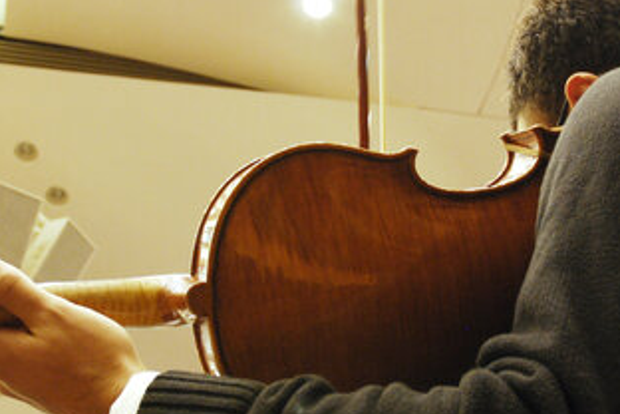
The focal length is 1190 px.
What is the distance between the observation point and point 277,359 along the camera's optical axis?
128 cm

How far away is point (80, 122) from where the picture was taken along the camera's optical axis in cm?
664

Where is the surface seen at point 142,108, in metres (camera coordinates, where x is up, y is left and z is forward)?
(0.54, 0.92, 6.51)

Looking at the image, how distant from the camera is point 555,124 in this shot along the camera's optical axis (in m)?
1.64

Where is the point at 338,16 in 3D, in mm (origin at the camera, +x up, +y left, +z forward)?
(991, -151, 6187)

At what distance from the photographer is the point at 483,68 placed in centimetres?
625

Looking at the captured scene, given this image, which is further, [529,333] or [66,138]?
[66,138]

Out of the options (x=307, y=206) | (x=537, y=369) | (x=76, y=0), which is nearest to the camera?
(x=537, y=369)

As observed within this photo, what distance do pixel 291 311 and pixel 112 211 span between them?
5.93 m

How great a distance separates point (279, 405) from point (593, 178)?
1.11 ft

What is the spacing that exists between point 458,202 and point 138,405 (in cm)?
52

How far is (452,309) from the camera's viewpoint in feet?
4.31

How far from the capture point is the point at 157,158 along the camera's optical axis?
22.2 ft

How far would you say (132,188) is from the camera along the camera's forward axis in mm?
6943

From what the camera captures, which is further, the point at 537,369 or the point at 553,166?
the point at 553,166

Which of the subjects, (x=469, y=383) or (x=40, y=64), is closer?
(x=469, y=383)

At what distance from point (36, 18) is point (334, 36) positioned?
167 cm

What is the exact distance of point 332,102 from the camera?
6529mm

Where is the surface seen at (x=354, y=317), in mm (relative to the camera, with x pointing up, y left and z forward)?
(-121, -49, 1298)

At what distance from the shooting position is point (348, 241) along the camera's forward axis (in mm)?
1363

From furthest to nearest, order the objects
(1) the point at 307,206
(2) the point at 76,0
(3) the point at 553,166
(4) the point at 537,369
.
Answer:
(2) the point at 76,0
(1) the point at 307,206
(3) the point at 553,166
(4) the point at 537,369

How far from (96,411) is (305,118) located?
18.1 feet

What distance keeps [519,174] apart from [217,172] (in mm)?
5476
